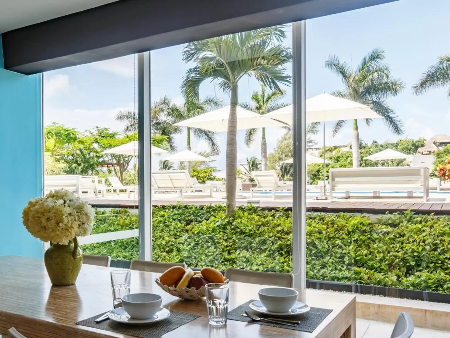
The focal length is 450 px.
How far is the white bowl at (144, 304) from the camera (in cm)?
160.7
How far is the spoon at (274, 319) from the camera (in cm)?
164.1
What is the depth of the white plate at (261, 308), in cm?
171.1
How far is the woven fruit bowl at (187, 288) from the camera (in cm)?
189.5
